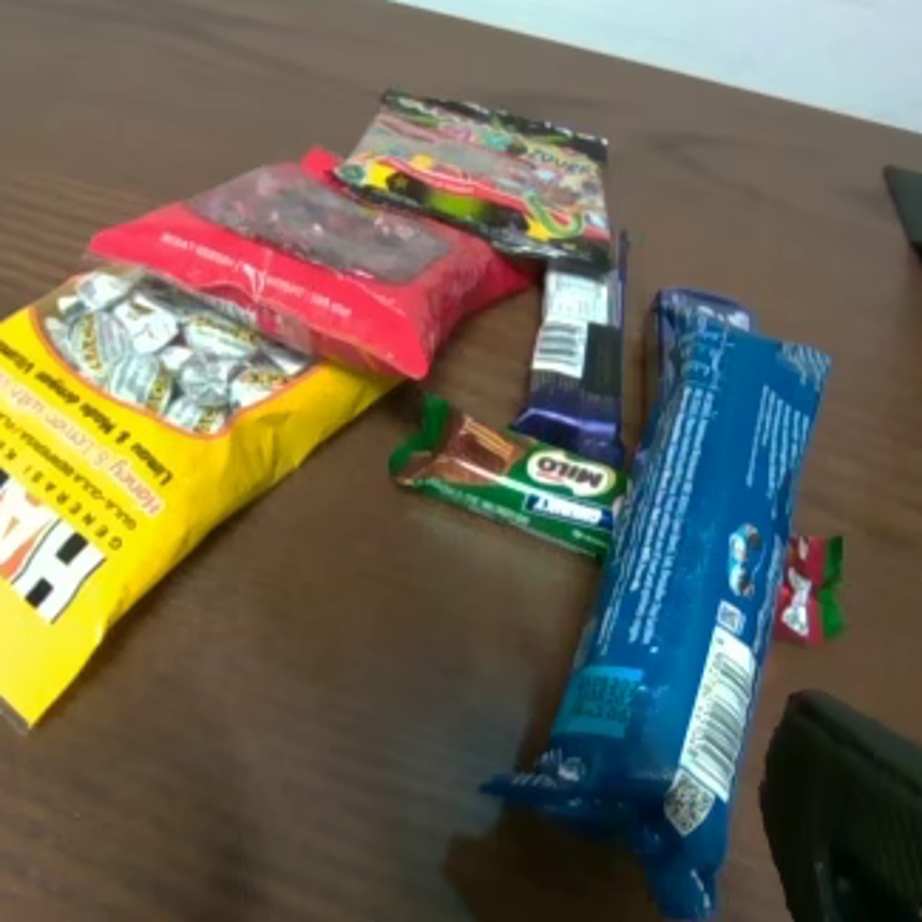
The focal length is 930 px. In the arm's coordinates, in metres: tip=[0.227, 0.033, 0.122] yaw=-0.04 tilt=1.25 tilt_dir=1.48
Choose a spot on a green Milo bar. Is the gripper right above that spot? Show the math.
Green Milo bar: at (546, 492)
Spot straight below the gripper: below the image
Error right in the image ≈ 0.082 m
Error up in the image ≈ 0.140 m
Image right, in the arm's axes = (cos(yaw), sin(yaw)) = (cos(-0.04), sin(-0.04)) = (0.999, -0.040)
Image up, in the arm's axes = (-sin(yaw), cos(yaw)) = (0.040, 0.999)
Move = error right * image right + error up * image up = 0.082 * (0.999, -0.040) + 0.140 * (0.040, 0.999) = (0.088, 0.137) m
New position = tip + move = (0.227, 0.033) + (0.088, 0.137) = (0.315, 0.170) m
Distance to move = sqrt(0.088^2 + 0.137^2) = 0.163 m
Lined up (within 0.02 m)? 0.163 >= 0.02, so no
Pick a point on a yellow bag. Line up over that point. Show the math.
Yellow bag: at (18, 483)
Spot straight below the gripper: below the image
Error right in the image ≈ -0.070 m
Error up in the image ≈ 0.118 m
Image right, in the arm's axes = (cos(yaw), sin(yaw)) = (cos(-0.04), sin(-0.04)) = (0.999, -0.040)
Image up, in the arm's axes = (-sin(yaw), cos(yaw)) = (0.040, 0.999)
Move = error right * image right + error up * image up = -0.070 * (0.999, -0.040) + 0.118 * (0.040, 0.999) = (-0.065, 0.121) m
New position = tip + move = (0.227, 0.033) + (-0.065, 0.121) = (0.162, 0.154) m
Distance to move = sqrt((-0.065)^2 + 0.121^2) = 0.137 m
Lined up before the move (within 0.02 m)? 0.137 >= 0.02, so no
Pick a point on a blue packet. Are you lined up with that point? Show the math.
Blue packet: at (634, 770)
Spot straight below the gripper: below the image
Error right in the image ≈ 0.080 m
Error up in the image ≈ 0.043 m
Image right, in the arm's axes = (cos(yaw), sin(yaw)) = (cos(-0.04), sin(-0.04)) = (0.999, -0.040)
Image up, in the arm's axes = (-sin(yaw), cos(yaw)) = (0.040, 0.999)
Move = error right * image right + error up * image up = 0.080 * (0.999, -0.040) + 0.043 * (0.040, 0.999) = (0.082, 0.040) m
New position = tip + move = (0.227, 0.033) + (0.082, 0.040) = (0.309, 0.073) m
Distance to move = sqrt(0.082^2 + 0.040^2) = 0.091 m
Lined up (within 0.02 m)? 0.091 >= 0.02, so no
